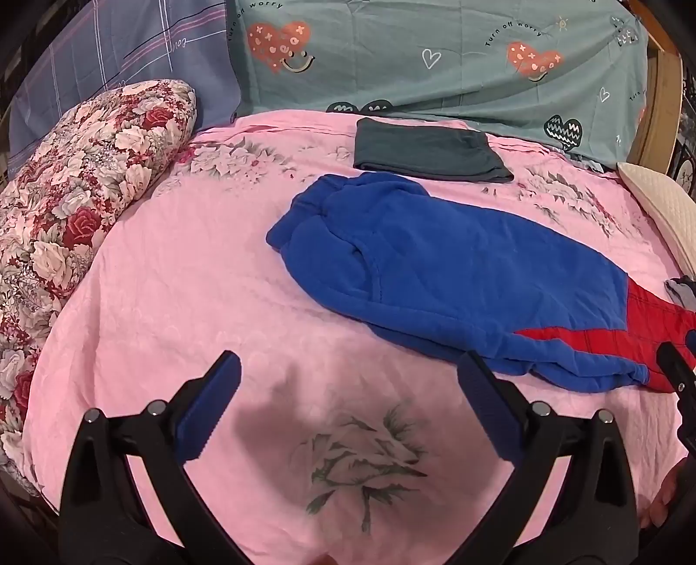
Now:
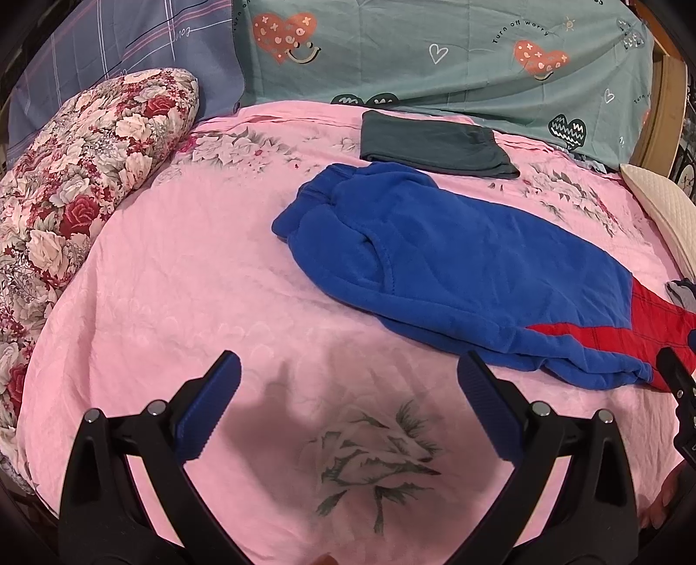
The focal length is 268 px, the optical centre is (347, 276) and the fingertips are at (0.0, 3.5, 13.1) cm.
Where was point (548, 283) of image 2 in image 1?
[540, 287]
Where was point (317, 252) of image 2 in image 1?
[309, 263]
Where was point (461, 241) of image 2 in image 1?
[451, 248]
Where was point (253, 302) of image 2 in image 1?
[250, 311]
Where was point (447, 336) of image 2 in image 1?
[435, 343]
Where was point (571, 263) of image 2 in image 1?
[564, 266]
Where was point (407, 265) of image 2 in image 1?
[395, 274]
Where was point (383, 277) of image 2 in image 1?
[371, 286]
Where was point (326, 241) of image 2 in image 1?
[317, 253]
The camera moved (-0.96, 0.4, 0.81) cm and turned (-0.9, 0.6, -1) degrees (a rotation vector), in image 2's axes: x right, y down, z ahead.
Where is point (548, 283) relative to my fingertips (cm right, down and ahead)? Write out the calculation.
In image 1: (540, 287)
Lens distortion: too large to triangulate
Depth by eye ~ 19.8 cm
Right of the camera ~ 18.7 cm
Down from the camera ~ 0.6 cm
Offset = (right, down, depth) - fingertips = (18.7, 0.6, 19.8) - (0.0, 3.5, 13.1) = (18.7, -2.9, 6.7) cm
Would closing now pinch that exact spot? no
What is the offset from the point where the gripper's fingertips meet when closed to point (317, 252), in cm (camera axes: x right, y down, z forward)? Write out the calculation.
In image 1: (309, 263)
Lens distortion: small
With the camera's turn undone = (309, 263) rotated by (0.9, -0.6, 1) degrees = (306, 258)
Disparity in x = 306 - 317 = -11 px
Pixels from centre = 306 - 347 = -41 px
Depth = (focal length * move right - pixels from centre * move ahead) / disparity = (268 * (-0.96) - (-41) * 0.81) / (-11) = (-257.28 - (-33.21)) / (-11) = -224.07 / (-11) = 20.4 cm
Right of the camera = (x - centre x) * depth / focal length = (317 - 347) * 20.4 / 268 = -2.3 cm
Down from the camera = (y - centre y) * depth / focal length = (252 - 276) * 20.4 / 268 = -1.8 cm
Offset = (right, down, depth) - fingertips = (-2.3, -1.8, 20.4) - (0.0, 3.5, 13.1) = (-2.3, -5.3, 7.3) cm
Would closing now pinch that exact spot? no
